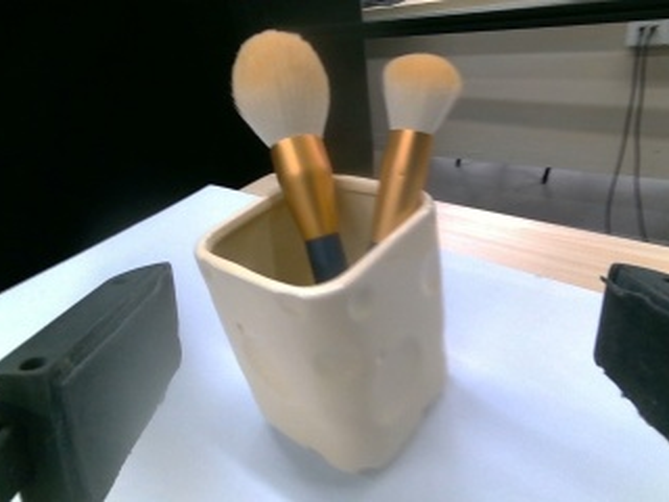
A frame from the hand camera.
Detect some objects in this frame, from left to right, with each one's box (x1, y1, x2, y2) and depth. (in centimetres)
cream ceramic cup: [194, 176, 447, 473]; 16.2 cm
makeup brush: [232, 29, 347, 282]; 19.2 cm
makeup brush: [372, 52, 462, 245]; 16.8 cm

